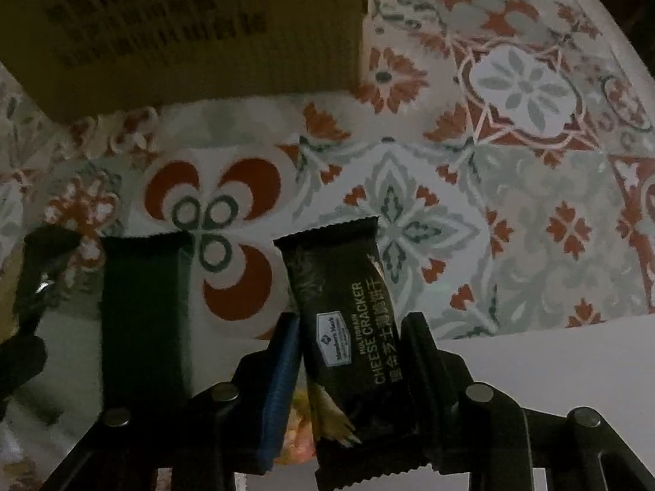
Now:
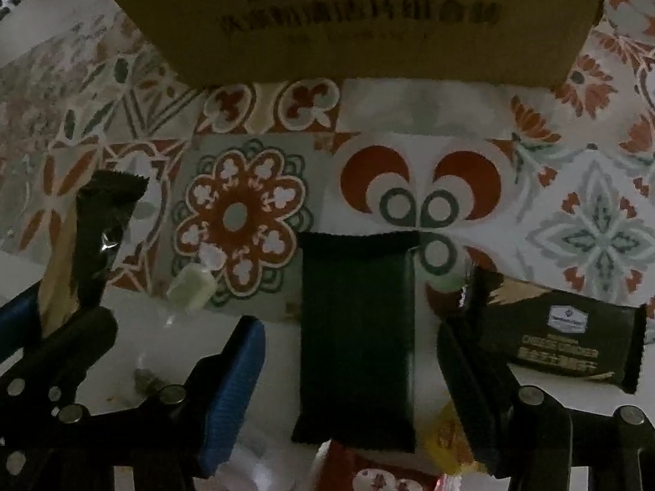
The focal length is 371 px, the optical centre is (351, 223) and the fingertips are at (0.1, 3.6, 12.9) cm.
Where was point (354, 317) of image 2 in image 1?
[136, 310]
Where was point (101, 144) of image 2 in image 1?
out of view
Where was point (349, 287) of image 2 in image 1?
[133, 284]
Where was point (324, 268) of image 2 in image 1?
[116, 268]
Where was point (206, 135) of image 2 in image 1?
[59, 163]
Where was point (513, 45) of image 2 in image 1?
[290, 52]
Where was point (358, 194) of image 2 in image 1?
[157, 204]
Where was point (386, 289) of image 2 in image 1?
[160, 285]
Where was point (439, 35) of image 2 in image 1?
[222, 52]
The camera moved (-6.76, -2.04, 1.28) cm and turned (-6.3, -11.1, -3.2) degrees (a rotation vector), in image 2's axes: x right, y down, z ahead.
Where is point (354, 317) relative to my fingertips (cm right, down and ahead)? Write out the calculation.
Same point in image 1: (136, 310)
Lens distortion: too large to triangulate
Estimated depth ≈ 14.5 cm
Right of the camera = (x − centre x) × depth / focal length = (354 − 351) × 14.5 / 371 = 0.1 cm
Down from the camera = (y − centre y) × depth / focal length = (317 − 223) × 14.5 / 371 = 3.7 cm
From the fingertips = (right, down, depth) − fingertips = (0.1, 3.7, 14.5) − (0.1, 3.6, 12.9) = (0.0, 0.1, 1.6) cm
Between the fingers? maybe
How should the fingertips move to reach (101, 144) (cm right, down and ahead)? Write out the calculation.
Same point in image 1: out of view, so can't triangulate
Estimated depth ≈ 22.4 cm
Right of the camera ≈ -18.5 cm
Down from the camera ≈ -5.8 cm
From the fingertips = (right, down, depth) − fingertips = (-18.5, -5.8, 22.4) − (0.1, 3.6, 12.9) = (-18.6, -9.4, 9.5) cm
Between the fingers? no
